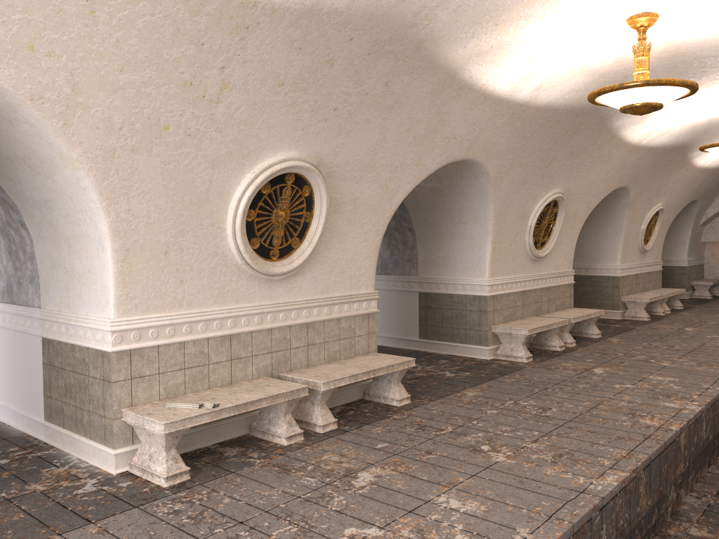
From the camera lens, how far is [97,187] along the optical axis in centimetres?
459

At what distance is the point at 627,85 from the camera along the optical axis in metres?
5.80

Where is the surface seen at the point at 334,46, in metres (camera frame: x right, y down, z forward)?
(-0.21, -1.85, 5.16)

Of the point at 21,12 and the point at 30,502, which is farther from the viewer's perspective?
the point at 30,502

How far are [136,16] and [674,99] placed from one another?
16.3 ft

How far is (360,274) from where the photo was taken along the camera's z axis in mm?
7152

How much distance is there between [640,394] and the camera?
730 cm

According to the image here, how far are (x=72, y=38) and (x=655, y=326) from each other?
40.0 ft

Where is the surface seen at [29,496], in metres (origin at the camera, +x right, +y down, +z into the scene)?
(-2.39, 1.64, 4.51)

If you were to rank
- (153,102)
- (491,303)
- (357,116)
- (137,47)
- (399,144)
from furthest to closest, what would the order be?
1. (491,303)
2. (399,144)
3. (357,116)
4. (153,102)
5. (137,47)

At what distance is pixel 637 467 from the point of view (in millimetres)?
4991

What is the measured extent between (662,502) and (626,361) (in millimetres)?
3420

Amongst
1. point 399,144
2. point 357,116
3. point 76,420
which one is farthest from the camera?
point 399,144

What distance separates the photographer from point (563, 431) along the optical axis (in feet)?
19.4

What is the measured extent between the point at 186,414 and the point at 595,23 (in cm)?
533

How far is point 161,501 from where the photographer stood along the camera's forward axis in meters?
4.40

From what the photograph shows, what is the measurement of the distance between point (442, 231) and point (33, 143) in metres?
6.50

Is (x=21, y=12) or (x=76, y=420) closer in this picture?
(x=21, y=12)

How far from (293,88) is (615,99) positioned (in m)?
3.17

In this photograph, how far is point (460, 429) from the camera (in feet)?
19.7

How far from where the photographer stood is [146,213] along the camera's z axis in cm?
496

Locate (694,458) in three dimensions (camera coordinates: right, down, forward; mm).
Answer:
(3468, 1962, 6455)

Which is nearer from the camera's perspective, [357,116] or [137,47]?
[137,47]
